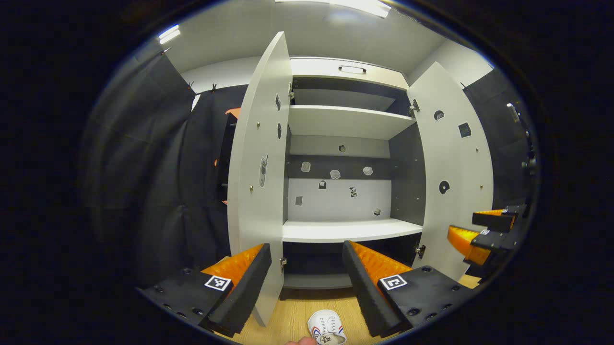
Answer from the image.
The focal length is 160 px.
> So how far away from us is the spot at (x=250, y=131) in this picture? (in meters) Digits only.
0.170
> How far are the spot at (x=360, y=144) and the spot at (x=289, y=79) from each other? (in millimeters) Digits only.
426
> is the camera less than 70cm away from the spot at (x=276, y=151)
yes
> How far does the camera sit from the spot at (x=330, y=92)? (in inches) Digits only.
23.0
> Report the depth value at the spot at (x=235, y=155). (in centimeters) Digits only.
15.0
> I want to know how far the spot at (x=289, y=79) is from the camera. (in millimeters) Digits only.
433
